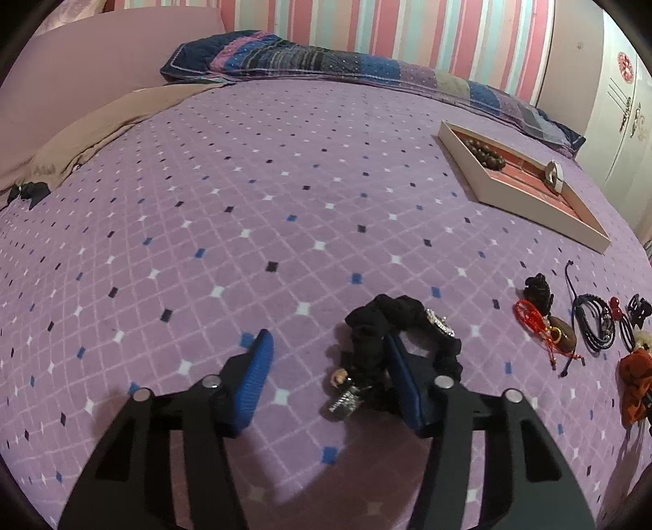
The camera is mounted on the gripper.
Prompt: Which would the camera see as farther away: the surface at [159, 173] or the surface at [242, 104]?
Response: the surface at [242, 104]

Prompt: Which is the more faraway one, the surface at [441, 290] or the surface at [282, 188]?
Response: the surface at [282, 188]

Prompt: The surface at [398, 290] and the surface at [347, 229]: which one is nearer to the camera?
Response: the surface at [398, 290]

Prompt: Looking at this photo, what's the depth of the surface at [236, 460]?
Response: about 3.2 in

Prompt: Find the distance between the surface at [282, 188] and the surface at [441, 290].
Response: about 6.3 in

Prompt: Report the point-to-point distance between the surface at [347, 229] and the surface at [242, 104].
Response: about 19.3 in

